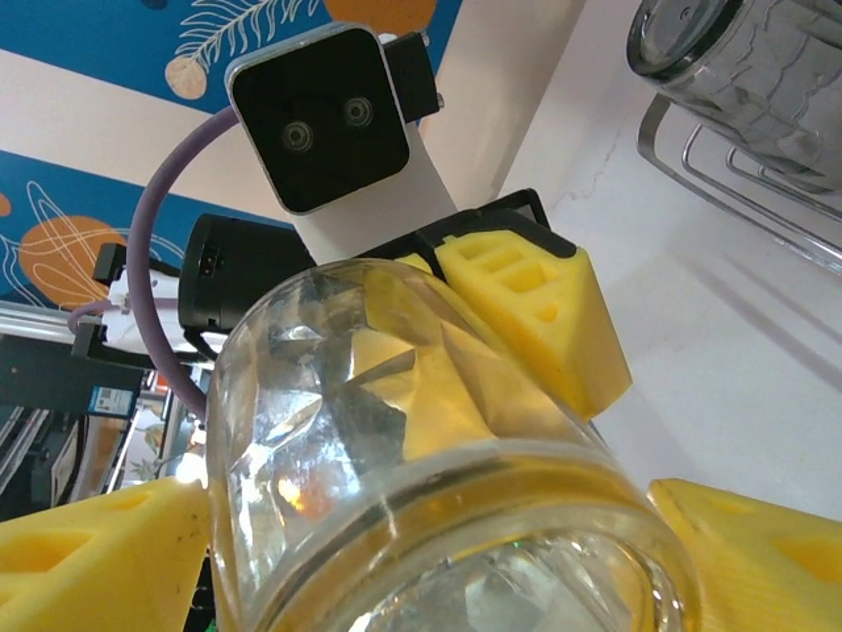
remaining end effector advance to the smoky grey cup at (737, 59)? [centimetres] 17.6
Which way to the smoky grey cup at (737, 59) from the tool tip, left or right? right
Vertical offset of the smoky grey cup at (737, 59) w.r.t. gripper axis, tool frame. [centimetres] Positive means down. -7.2
